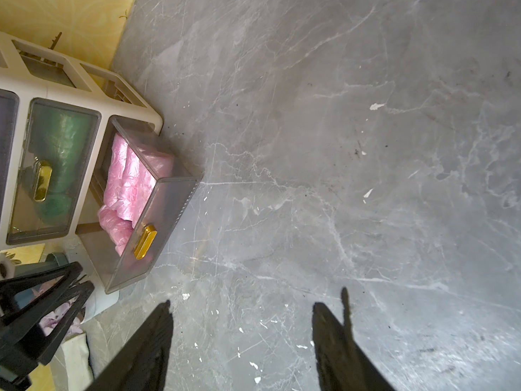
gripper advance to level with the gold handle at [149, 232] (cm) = 16.6
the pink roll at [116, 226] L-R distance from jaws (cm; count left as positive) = 16.9
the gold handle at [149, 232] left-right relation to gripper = left
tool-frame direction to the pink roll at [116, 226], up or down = down
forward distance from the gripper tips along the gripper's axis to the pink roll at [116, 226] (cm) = 20.8
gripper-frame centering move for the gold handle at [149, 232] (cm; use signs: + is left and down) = [10.5, 9.2]
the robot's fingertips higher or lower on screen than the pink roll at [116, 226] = lower
